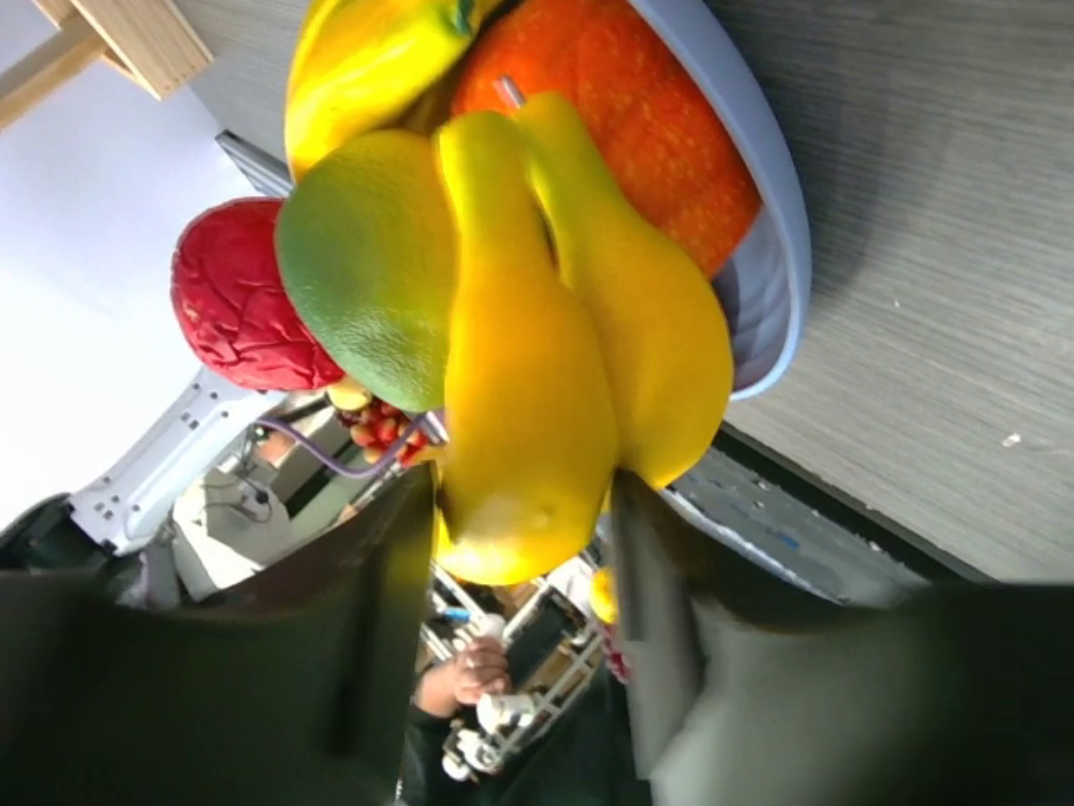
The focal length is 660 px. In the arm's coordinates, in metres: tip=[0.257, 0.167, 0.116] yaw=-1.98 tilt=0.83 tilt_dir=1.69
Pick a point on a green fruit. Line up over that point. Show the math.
Green fruit: at (363, 230)
Where the gripper would land: (802, 197)
Offset right in the picture ≈ -0.062 m
Offset up in the picture ≈ 0.021 m, after correcting for the viewing angle (in raw pixels, the point is below the landing spot)
Picture right, in the arm's axes = (cos(yaw), sin(yaw)) = (cos(-1.98), sin(-1.98)) = (-0.398, -0.917)
Picture up, in the arm's axes = (-sin(yaw), cos(yaw)) = (0.917, -0.398)
Move = offset right · picture right + offset up · picture up = -0.062 · (-0.398, -0.917) + 0.021 · (0.917, -0.398) = (0.044, 0.048) m
New position = tip + move = (0.257, 0.167) + (0.044, 0.048) = (0.301, 0.215) m
Length of the move = √(0.044² + 0.048²) = 0.065 m
Lined up already (within 0.02 m)? 0.065 ≥ 0.02, so no
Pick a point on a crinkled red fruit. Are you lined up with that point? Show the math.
Crinkled red fruit: at (240, 323)
Where the gripper would land: (802, 197)
Offset right in the picture ≈ -0.099 m
Offset up in the picture ≈ -0.032 m
Picture right, in the arm's axes = (cos(yaw), sin(yaw)) = (cos(-1.98), sin(-1.98)) = (-0.398, -0.917)
Picture up, in the arm's axes = (-sin(yaw), cos(yaw)) = (0.917, -0.398)
Move = offset right · picture right + offset up · picture up = -0.099 · (-0.398, -0.917) + (-0.032) · (0.917, -0.398) = (0.010, 0.104) m
New position = tip + move = (0.257, 0.167) + (0.010, 0.104) = (0.267, 0.271) m
Length of the move = √(0.010² + 0.104²) = 0.104 m
Lined up (within 0.02 m)? 0.104 ≥ 0.02, so no
